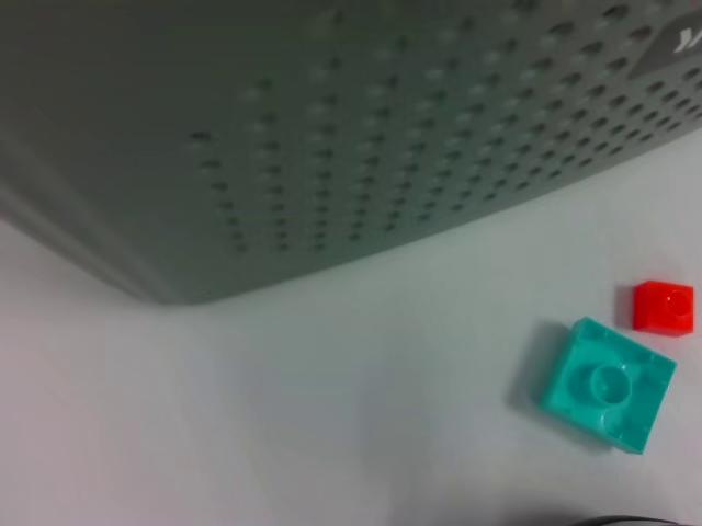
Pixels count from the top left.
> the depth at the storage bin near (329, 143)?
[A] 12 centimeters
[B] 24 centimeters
A
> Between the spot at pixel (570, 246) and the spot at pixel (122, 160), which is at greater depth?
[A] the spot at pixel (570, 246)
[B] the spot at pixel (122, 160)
A
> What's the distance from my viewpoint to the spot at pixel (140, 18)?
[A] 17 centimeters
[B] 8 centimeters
B
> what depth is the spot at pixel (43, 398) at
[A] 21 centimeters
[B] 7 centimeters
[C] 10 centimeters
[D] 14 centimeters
A
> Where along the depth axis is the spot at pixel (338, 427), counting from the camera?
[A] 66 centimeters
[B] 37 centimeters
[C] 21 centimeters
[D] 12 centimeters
C
